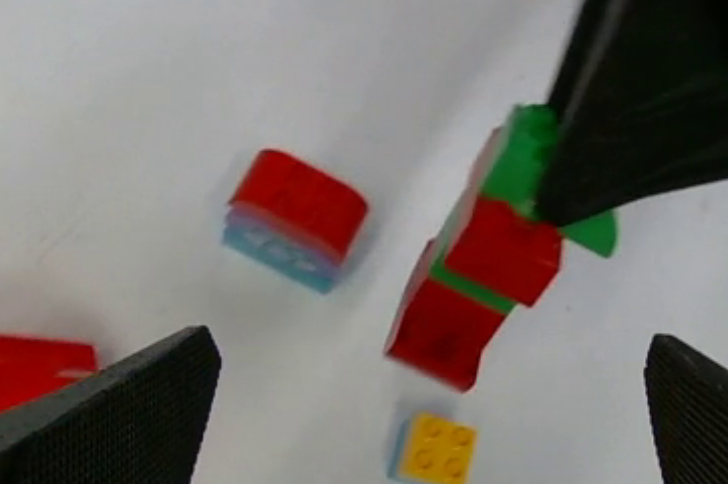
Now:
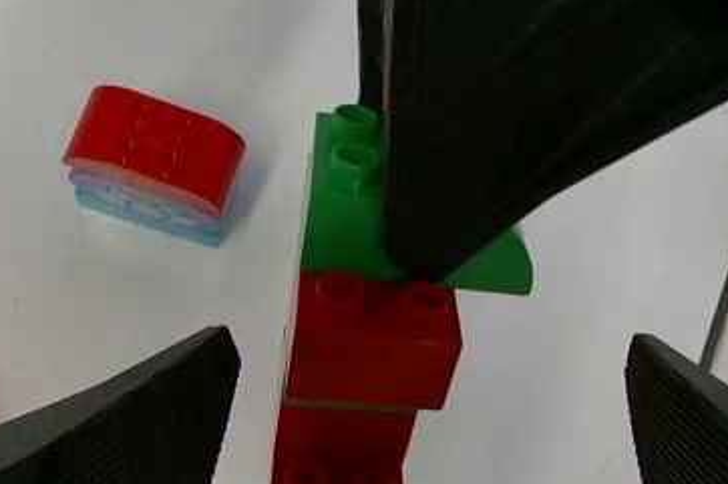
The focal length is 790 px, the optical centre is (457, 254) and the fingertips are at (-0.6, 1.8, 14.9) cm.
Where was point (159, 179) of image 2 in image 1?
[301, 226]
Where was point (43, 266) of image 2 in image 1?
[186, 286]
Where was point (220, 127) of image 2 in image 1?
[353, 194]
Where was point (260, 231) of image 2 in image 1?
[358, 286]
